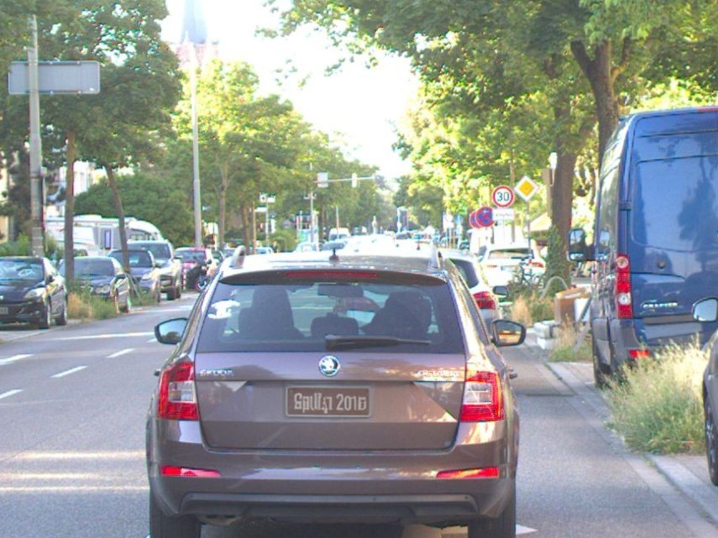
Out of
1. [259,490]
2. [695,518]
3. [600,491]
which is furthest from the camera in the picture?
[600,491]

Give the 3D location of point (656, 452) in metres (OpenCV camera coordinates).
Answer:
(2.18, 1.34, 21.06)

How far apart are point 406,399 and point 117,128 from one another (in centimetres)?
5366

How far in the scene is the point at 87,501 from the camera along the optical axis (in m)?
16.8

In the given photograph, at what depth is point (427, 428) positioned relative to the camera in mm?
12425

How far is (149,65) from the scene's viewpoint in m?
65.9

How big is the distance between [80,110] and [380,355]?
185 ft

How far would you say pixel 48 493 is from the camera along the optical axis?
17359mm

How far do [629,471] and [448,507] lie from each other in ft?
24.2

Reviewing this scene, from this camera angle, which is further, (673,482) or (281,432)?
(673,482)

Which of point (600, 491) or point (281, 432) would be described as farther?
point (600, 491)

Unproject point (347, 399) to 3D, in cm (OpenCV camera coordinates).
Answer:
(-5, 56, 1236)

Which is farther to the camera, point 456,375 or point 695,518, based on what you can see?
point 695,518

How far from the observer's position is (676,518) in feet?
53.0

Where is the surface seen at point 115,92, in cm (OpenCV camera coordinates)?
(-524, -378, 6210)

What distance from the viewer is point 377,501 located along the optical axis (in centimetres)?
1233

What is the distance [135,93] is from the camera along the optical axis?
2618 inches

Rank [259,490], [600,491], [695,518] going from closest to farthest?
[259,490], [695,518], [600,491]

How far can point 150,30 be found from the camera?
217 feet

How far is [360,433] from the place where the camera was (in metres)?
12.4

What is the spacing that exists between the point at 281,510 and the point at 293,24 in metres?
43.7

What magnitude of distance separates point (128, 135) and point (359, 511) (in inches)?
2258

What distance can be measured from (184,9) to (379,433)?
55.2 meters
